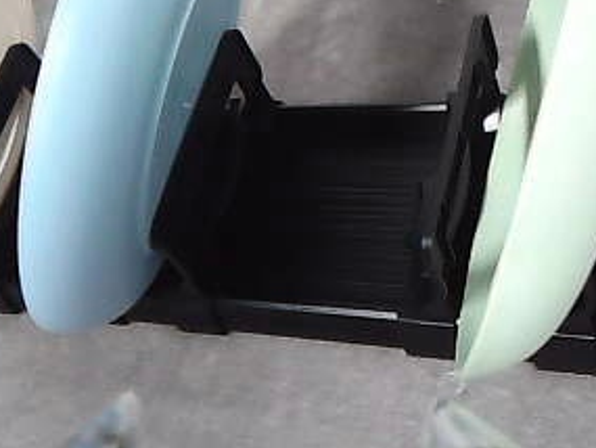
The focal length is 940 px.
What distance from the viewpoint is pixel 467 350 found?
26.8 cm

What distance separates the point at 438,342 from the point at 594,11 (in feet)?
0.603

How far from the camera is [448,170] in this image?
0.330 metres

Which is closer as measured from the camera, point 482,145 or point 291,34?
point 482,145

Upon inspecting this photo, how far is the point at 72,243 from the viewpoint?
0.990ft

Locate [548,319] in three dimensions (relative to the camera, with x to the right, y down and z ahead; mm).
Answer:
(66, 25, 249)

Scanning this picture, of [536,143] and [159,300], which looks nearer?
[536,143]

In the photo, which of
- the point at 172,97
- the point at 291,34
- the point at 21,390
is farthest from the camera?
the point at 291,34

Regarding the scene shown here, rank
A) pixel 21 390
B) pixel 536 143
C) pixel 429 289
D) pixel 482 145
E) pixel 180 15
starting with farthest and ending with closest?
pixel 21 390
pixel 482 145
pixel 429 289
pixel 180 15
pixel 536 143

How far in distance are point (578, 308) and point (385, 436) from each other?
9.0cm

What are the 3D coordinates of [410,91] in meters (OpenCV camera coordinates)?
(0.054, -0.064, 0.454)

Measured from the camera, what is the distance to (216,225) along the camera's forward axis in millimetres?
414

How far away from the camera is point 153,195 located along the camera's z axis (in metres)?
0.349

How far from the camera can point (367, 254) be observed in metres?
0.406

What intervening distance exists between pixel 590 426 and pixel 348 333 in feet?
0.330

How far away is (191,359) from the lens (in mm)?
418

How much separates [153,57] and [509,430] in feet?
0.608

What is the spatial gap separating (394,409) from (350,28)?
212 millimetres

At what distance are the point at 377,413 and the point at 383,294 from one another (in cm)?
5.1

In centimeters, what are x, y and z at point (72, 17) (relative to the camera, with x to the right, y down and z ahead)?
(-6.5, -5.9, 27.2)

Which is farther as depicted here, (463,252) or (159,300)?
(159,300)

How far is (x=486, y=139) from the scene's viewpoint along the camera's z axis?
0.393 metres

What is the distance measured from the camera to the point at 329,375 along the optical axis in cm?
38.8
